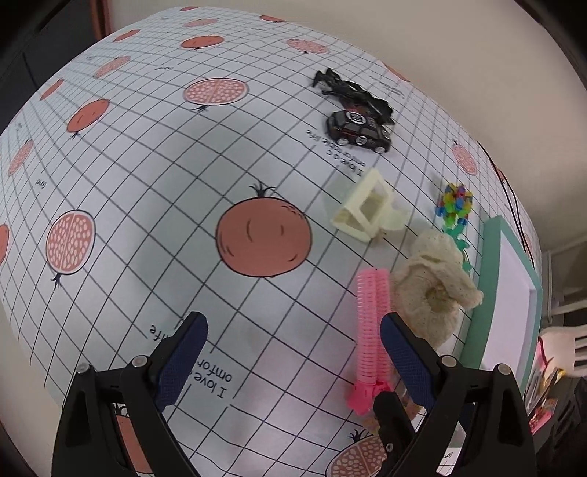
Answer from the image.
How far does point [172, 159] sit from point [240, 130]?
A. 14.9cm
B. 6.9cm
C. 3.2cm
B.

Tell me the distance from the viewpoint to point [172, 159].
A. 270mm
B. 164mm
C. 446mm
B.

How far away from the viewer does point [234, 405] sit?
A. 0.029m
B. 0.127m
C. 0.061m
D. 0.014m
B.

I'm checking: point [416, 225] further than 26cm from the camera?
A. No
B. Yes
A.

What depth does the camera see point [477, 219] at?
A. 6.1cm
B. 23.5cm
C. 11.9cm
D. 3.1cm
B.

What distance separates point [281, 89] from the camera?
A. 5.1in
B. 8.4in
B.

